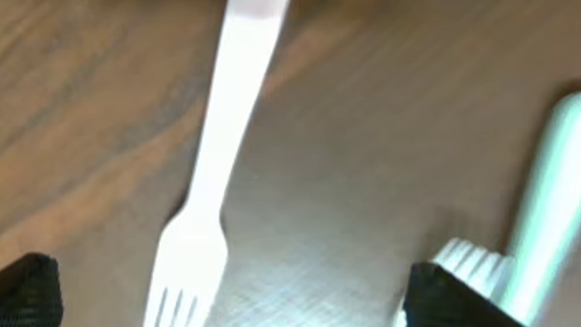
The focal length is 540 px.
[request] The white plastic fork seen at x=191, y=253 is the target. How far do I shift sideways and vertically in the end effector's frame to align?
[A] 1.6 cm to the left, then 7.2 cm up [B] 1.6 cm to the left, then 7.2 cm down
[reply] [B] 1.6 cm to the left, then 7.2 cm down
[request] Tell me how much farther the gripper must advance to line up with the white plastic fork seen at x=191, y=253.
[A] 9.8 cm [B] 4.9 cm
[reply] [A] 9.8 cm
